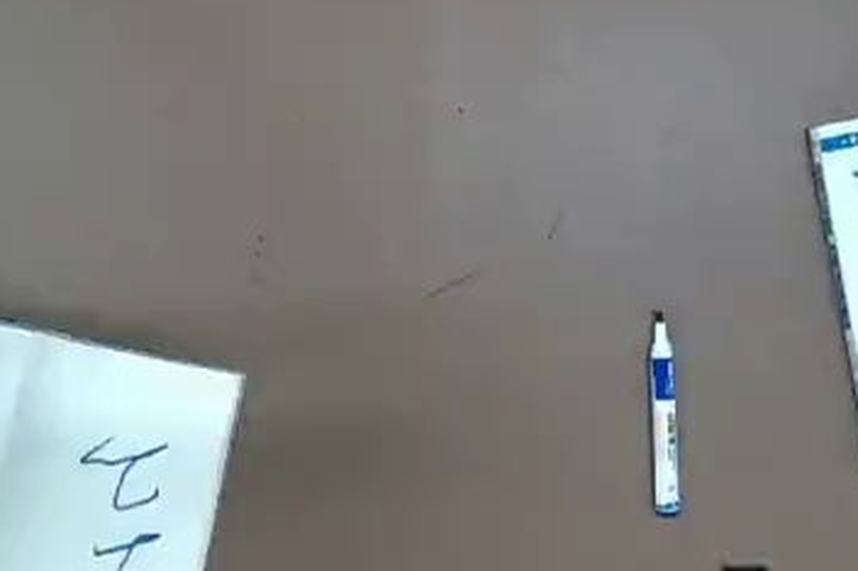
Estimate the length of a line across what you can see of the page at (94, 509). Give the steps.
Real size ≈ 14.0 cm
Edge pixels: (0, 489), (210, 534)
Size in pixels = √((210 - 0)² + (534 - 489)²) = 215 px
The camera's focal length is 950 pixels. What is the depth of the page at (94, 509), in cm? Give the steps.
Depth = focal length · real size / size in pixels = 950 · 14.0 / 215 = 61.9 cm
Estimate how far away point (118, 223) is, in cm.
61.9
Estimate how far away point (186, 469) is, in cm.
62.2
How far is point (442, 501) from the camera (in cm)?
63.2
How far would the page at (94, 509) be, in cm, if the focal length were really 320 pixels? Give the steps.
Depth = focal length · real size / size in pixels = 320 · 14.0 / 215 = 20.8 cm
